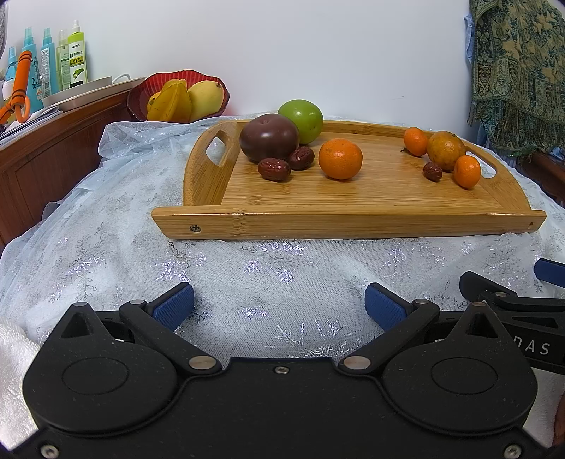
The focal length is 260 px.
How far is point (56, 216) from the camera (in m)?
0.225
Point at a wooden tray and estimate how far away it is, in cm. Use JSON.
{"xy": [385, 193], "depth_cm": 23.2}
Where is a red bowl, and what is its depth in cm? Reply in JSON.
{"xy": [138, 97], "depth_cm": 45.4}
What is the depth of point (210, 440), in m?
0.036
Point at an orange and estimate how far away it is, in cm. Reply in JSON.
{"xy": [340, 158], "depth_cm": 23.2}
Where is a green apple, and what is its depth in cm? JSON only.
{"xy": [303, 113], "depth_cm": 29.6}
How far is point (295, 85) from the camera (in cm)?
61.2
